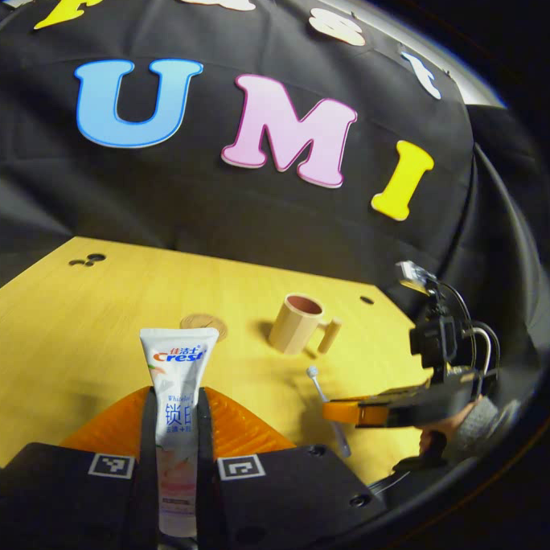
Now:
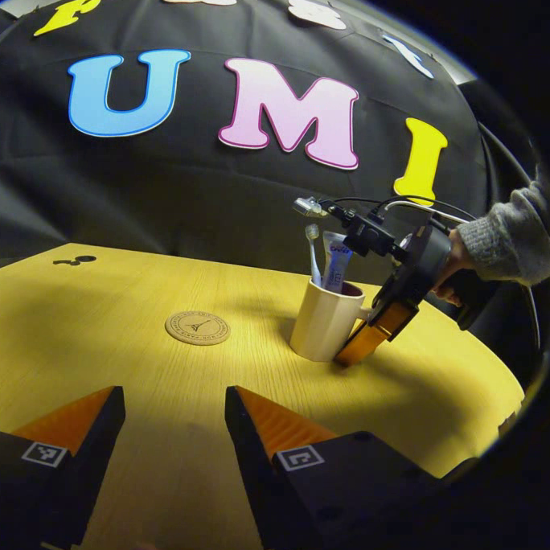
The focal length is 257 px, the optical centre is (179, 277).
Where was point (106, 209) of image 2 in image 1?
[112, 210]
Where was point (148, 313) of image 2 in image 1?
[163, 317]
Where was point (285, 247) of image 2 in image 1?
[269, 247]
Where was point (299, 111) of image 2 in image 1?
[298, 132]
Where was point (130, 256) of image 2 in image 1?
[135, 254]
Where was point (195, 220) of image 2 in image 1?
[193, 224]
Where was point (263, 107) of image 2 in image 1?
[265, 128]
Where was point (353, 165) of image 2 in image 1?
[337, 183]
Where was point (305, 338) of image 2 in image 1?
[278, 342]
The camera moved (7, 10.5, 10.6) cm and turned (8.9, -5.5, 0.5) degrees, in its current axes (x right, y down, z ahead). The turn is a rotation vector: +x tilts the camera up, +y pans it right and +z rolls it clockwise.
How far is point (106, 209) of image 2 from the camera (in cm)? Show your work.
In image 1: (112, 210)
Lens distortion: too large to triangulate
Depth by eye ≈ 66.9 cm
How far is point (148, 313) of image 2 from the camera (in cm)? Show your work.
In image 1: (163, 317)
Lens distortion: too large to triangulate
Depth by eye ≈ 39.3 cm
